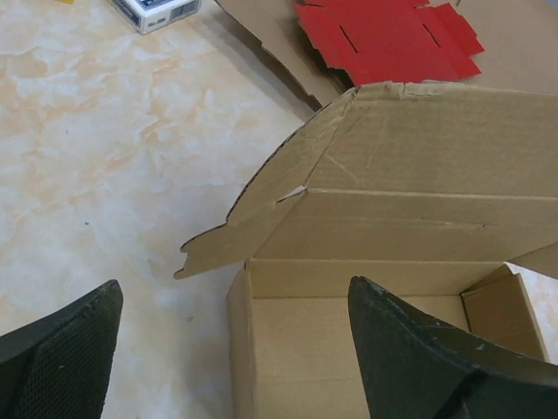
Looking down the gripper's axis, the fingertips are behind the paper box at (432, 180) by 3.8 cm.
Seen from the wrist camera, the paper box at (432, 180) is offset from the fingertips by 7.5 cm right.
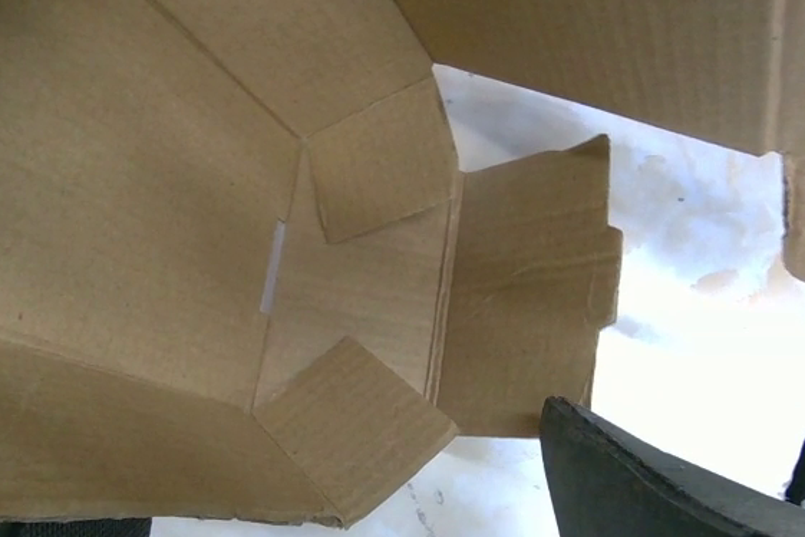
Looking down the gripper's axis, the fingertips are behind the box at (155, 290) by 2.2 cm.
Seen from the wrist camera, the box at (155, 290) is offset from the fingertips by 4.8 cm left.
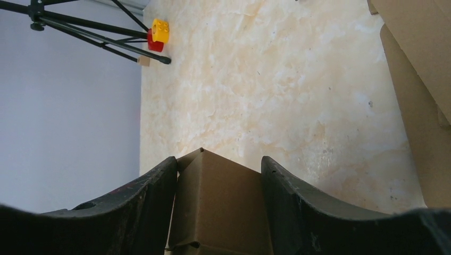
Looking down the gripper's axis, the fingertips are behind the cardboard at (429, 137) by 2.4 cm.
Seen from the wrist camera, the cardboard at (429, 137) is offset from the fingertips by 15.7 cm right.
